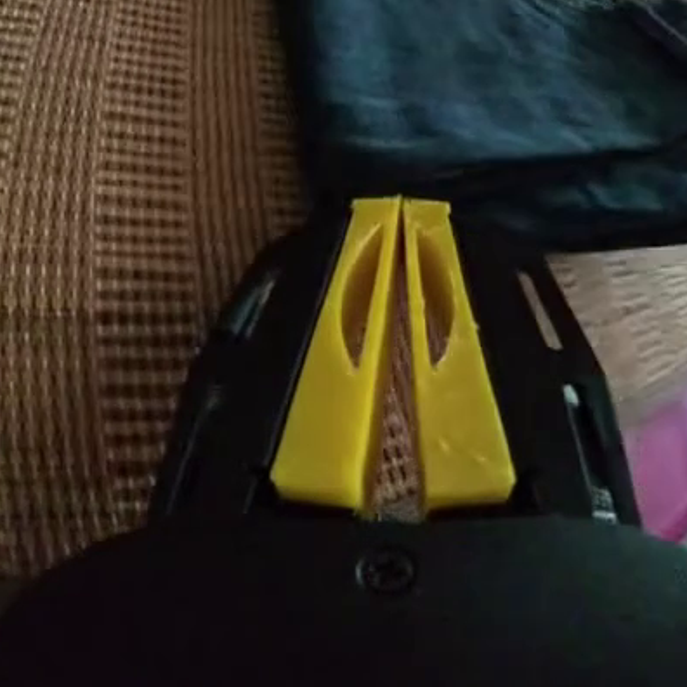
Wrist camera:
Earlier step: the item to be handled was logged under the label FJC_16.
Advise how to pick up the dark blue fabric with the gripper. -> Pinch a fold or edge of the fabric between the fingertips and lift it slowly so it doesn't slip or snag.
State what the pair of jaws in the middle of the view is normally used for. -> They are normally used to grasp and hold objects by closing on them.
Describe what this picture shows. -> A black gripper with two yellow fingers is held over a brown woven surface, with dark blue fabric lying ahead of it and a blurry pink item at the right edge.
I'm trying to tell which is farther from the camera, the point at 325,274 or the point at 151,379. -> the point at 151,379
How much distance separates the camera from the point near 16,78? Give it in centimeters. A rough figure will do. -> roughly 13 centimetres
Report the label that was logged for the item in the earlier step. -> The item was logged under the label FJC_16.
